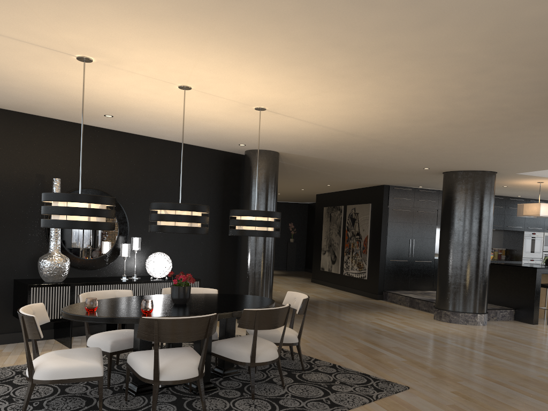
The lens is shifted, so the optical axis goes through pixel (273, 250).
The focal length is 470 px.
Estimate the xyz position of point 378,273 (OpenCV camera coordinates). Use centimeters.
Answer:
(248, 55, 1125)

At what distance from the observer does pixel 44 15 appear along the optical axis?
292 centimetres

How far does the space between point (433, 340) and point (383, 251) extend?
4.47 metres

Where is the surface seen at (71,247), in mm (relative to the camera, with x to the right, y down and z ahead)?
(-2577, -41, 6010)

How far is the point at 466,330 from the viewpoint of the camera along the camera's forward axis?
25.7ft

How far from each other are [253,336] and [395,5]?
2692 millimetres

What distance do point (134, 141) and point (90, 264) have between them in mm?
1791

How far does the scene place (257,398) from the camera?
4105 mm

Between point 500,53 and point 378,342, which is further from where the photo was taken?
point 378,342

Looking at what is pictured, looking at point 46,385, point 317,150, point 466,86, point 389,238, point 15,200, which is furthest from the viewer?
point 389,238

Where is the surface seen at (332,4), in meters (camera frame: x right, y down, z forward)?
(0.32, -1.36, 2.61)

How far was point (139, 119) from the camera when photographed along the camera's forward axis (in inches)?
221

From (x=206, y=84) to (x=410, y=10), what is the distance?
2028 mm

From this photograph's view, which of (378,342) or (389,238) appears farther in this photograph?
(389,238)

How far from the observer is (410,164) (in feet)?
26.2

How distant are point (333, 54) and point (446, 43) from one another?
0.75m

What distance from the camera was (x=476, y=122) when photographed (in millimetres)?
4998

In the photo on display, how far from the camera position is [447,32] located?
290cm

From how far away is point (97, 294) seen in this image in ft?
15.2

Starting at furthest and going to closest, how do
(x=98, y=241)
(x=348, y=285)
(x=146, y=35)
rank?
(x=348, y=285), (x=98, y=241), (x=146, y=35)

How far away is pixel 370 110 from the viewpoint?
15.6 feet

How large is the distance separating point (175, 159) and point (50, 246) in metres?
2.28

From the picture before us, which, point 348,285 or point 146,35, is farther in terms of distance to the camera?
point 348,285
